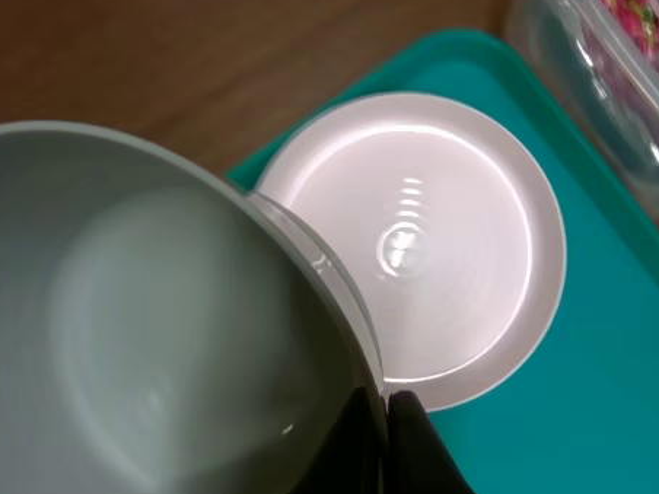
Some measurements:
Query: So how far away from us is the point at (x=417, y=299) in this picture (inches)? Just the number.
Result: 11
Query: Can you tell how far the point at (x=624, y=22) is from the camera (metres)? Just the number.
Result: 0.27
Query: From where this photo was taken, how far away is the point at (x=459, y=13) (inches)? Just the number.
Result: 12
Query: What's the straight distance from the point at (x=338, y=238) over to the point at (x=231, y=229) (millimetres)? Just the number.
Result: 167
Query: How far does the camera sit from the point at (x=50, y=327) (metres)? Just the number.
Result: 0.13
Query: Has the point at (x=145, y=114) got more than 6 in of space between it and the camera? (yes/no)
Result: yes
